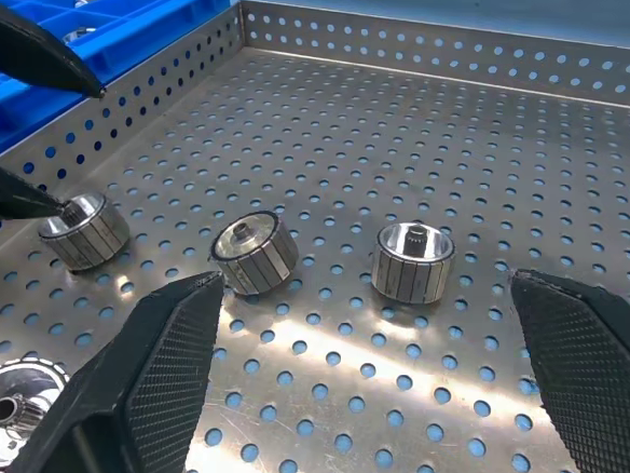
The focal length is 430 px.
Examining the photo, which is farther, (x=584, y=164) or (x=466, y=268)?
(x=584, y=164)

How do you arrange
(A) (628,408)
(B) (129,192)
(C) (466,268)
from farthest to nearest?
(B) (129,192)
(C) (466,268)
(A) (628,408)

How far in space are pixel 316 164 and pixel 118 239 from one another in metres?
0.13

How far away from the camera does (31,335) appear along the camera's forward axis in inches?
8.03

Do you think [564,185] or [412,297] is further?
[564,185]

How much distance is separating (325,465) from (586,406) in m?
0.11

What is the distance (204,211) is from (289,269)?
3.37 inches

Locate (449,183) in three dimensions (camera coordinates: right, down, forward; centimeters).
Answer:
(8.7, -3.5, 27.6)

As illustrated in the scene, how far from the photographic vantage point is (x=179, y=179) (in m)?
0.29

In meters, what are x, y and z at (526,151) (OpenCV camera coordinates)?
(0.149, -0.060, 0.298)

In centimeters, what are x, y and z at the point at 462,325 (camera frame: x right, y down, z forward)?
(7.0, 4.3, 20.3)

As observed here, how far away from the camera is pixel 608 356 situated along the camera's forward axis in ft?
0.22

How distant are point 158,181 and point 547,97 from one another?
1.039ft

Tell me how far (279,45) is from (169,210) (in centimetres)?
23.2

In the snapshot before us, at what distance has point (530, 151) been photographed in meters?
0.30

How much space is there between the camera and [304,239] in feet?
0.81

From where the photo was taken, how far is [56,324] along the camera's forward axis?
0.687 ft

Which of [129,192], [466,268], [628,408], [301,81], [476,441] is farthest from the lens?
[301,81]

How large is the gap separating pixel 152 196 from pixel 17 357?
0.402 ft

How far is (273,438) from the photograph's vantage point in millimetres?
169

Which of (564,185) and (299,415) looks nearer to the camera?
(299,415)

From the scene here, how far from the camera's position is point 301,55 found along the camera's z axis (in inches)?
16.26

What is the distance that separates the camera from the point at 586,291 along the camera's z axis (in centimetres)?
8.0
